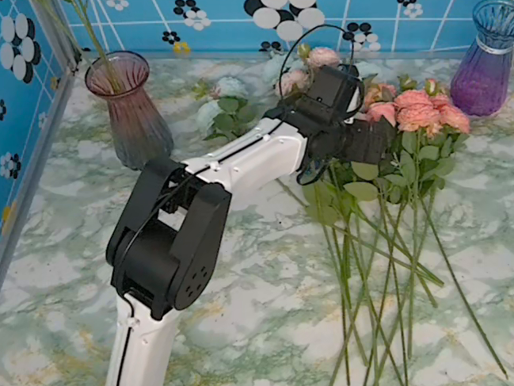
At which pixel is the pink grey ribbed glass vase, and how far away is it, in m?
(143, 142), 0.992 m
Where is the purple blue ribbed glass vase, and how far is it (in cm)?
(484, 66), 103.5 cm
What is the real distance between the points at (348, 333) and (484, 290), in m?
0.227
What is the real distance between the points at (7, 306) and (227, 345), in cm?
35.2
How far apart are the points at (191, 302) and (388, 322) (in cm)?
40.6
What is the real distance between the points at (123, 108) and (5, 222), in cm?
33.4
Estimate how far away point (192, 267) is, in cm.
54.1
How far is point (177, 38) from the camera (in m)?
1.244
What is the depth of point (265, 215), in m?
0.997
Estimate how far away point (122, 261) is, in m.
0.563
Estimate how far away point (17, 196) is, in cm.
106.9
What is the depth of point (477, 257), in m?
0.945
